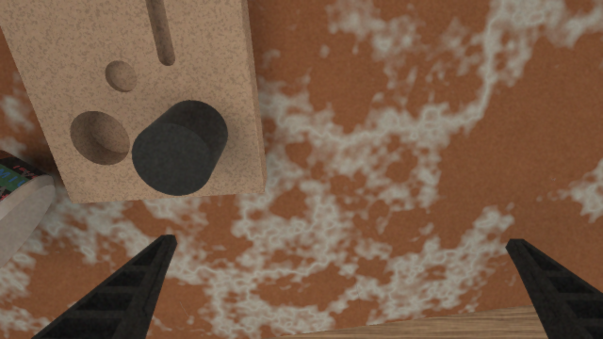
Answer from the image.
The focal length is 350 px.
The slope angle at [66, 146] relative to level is 0 degrees.
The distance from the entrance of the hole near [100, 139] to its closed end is 0.019 m.
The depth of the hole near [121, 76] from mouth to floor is 0.005 m.
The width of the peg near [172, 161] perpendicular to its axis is 0.035 m.
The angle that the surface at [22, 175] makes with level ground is 81 degrees.
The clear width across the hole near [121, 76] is 0.016 m.
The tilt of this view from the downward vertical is 26 degrees.
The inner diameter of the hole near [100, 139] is 0.032 m.
